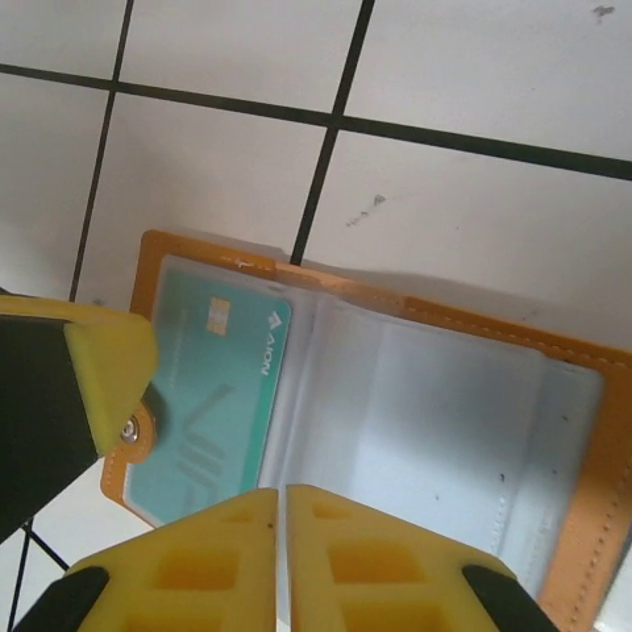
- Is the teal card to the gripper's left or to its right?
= left
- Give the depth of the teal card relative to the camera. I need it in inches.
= 6.5
